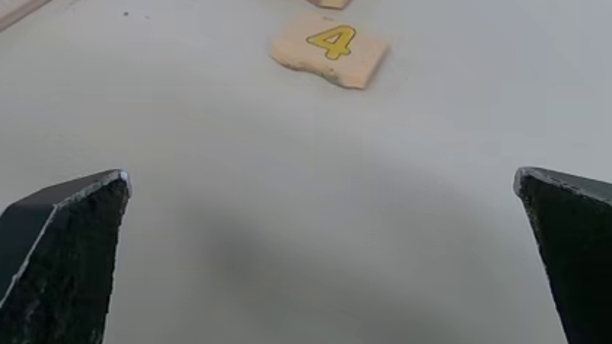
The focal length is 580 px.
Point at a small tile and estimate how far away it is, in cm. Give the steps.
Pixel: (328, 47)
Opposite edges: (282, 33), (376, 66)
Apparent span = √((376 − 282)² + (66 − 33)²) = 100 px
Physical span ≈ 3.4 cm
Distance = focal length × physical span ÷ apparent span = 580 × 3.4 ÷ 100 = 19.7 cm
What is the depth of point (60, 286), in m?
0.073
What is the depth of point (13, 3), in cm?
20.2
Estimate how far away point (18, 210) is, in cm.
7.4
